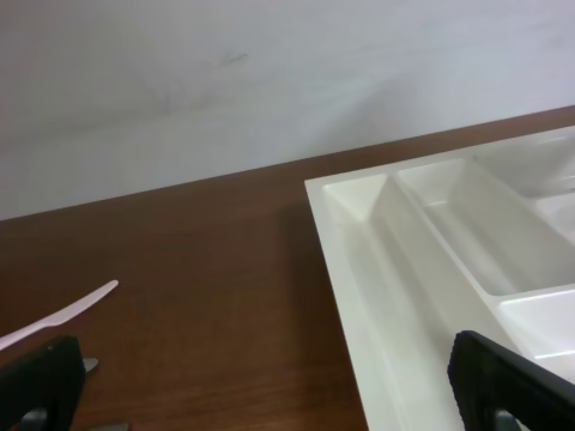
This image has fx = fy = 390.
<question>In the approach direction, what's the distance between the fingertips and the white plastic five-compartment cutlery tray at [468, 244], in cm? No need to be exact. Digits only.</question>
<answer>25</answer>
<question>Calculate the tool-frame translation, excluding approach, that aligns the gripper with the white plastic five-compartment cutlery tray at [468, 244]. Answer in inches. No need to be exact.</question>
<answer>right 7; down 4</answer>
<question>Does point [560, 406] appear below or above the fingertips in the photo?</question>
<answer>below</answer>
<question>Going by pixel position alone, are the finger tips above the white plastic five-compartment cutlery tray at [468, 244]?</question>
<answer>no</answer>
